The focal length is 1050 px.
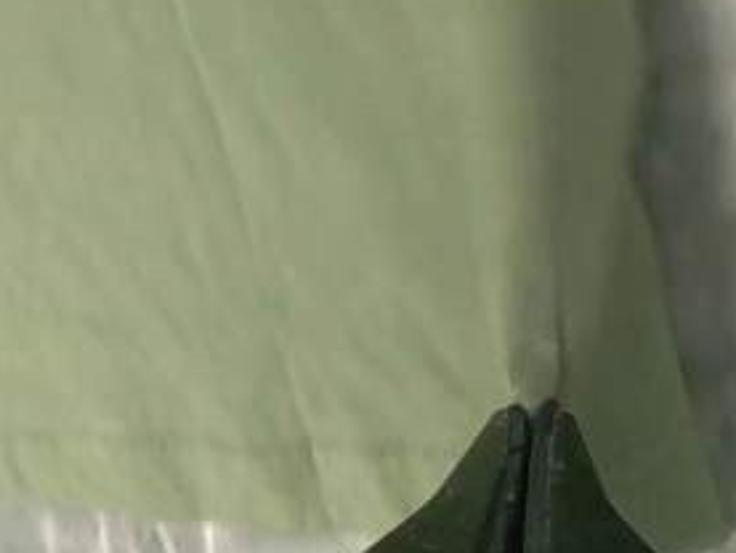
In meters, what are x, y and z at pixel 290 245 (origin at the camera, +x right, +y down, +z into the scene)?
(-0.015, -0.006, 0.220)

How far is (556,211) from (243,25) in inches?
3.03

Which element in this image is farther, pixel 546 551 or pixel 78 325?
pixel 78 325

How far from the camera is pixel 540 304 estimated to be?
175mm

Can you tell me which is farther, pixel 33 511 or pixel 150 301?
pixel 33 511

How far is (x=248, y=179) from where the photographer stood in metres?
0.222

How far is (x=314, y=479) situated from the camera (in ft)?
0.790

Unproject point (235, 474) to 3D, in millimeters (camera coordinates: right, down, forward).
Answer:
(-31, 48, 262)

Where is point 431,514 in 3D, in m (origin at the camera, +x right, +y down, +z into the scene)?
(0.006, 0.023, 0.102)

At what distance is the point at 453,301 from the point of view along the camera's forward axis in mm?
192

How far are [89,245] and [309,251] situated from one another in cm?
7.9

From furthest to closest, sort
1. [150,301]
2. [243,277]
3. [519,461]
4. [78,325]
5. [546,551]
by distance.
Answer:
[78,325]
[150,301]
[243,277]
[519,461]
[546,551]

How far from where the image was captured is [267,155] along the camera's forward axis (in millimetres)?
216

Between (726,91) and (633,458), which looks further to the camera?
(633,458)

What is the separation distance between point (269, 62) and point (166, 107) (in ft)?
0.118

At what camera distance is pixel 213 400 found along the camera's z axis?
257mm

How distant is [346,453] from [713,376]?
93mm

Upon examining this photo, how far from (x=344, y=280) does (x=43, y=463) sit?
0.517 ft

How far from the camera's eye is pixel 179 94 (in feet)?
0.752

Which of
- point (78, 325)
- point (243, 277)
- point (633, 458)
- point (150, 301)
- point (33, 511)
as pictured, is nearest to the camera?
point (633, 458)

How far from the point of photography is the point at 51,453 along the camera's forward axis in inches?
12.74

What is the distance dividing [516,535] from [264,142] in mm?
132

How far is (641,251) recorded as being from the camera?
0.533 feet
